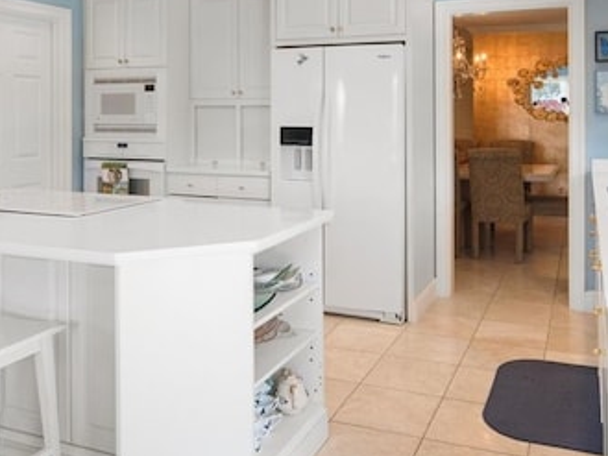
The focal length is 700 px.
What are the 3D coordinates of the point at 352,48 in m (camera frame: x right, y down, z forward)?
(0.29, -1.10, 4.23)

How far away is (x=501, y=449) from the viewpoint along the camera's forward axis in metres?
2.68

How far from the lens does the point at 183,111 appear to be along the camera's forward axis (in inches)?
205

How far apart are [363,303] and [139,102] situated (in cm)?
221

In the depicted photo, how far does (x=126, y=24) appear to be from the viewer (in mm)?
5083

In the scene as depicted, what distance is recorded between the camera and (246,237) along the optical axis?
83.1 inches

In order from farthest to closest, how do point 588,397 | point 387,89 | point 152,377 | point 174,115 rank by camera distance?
point 174,115 → point 387,89 → point 588,397 → point 152,377

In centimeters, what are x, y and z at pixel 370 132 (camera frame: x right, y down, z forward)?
(41, -59, 425)

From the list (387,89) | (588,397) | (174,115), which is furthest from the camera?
(174,115)

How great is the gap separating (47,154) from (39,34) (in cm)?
86

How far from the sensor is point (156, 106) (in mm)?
5047

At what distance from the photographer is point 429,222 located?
15.5 feet

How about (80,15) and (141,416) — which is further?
(80,15)

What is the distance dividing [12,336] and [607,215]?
209 centimetres

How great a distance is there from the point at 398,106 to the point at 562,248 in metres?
3.20

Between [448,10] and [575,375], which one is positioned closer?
[575,375]

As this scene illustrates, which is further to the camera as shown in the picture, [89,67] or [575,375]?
[89,67]

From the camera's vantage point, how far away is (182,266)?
202cm

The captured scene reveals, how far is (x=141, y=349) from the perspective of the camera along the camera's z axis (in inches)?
78.5

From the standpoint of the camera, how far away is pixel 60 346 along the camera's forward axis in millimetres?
2371

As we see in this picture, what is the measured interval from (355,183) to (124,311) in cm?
255

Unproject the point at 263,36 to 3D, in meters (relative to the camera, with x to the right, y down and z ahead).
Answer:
(-0.29, -1.37, 4.94)

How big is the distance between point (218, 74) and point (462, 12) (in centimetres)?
180
